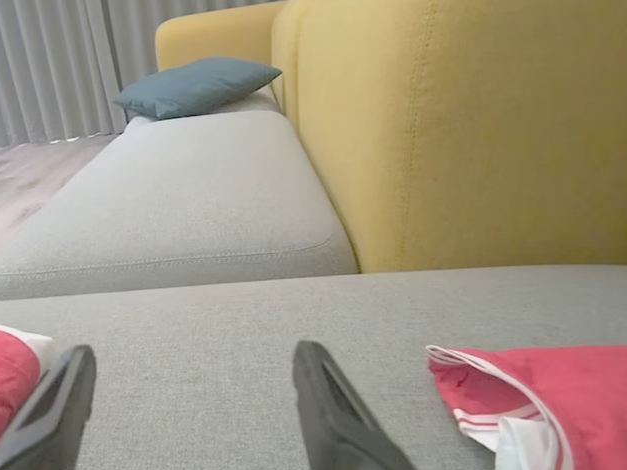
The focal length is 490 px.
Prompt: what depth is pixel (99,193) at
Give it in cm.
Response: About 85.2 centimeters.

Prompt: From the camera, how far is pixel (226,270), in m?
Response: About 0.662 meters.

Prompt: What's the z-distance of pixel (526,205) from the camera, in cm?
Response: About 61.9 centimeters.

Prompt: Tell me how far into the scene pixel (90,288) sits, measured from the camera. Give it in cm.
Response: About 64.2 centimeters.

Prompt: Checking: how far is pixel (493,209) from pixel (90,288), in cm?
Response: About 50.9 centimeters.

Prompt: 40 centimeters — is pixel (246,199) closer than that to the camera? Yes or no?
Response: No.

